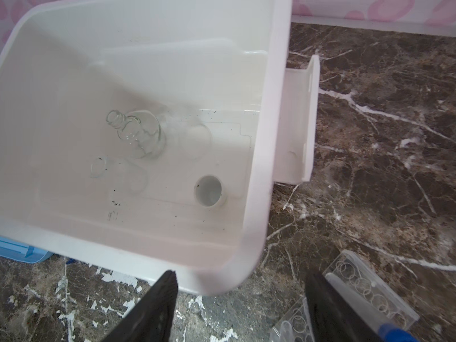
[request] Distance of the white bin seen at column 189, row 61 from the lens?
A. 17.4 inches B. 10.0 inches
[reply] B
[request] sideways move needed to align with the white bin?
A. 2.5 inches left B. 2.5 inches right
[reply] A
